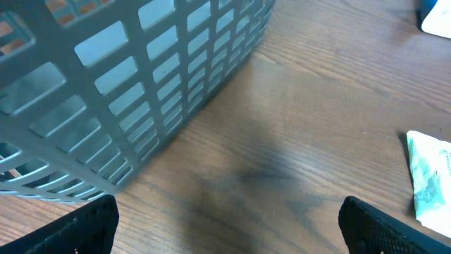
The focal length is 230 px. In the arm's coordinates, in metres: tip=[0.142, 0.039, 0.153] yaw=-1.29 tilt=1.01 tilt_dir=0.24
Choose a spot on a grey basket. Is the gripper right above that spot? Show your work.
Grey basket: pixel (89, 140)
Where the gripper would land: (214, 242)
Error right in the image: about -0.082 m
Error up in the image: about 0.044 m
Image right, in the arm's axes = (cos(yaw), sin(yaw)) = (cos(-1.29), sin(-1.29)) = (0.277, -0.961)
Image up, in the arm's axes = (-sin(yaw), cos(yaw)) = (0.961, 0.277)
Move = error right * image right + error up * image up = -0.082 * (0.277, -0.961) + 0.044 * (0.961, 0.277) = (0.020, 0.091) m
Target = tip + move = (0.142, 0.039) + (0.020, 0.091) = (0.162, 0.130) m
Length of the move = sqrt(0.020^2 + 0.091^2) = 0.093 m
Lined up (within 0.02 m)? 0.093 >= 0.02, so no
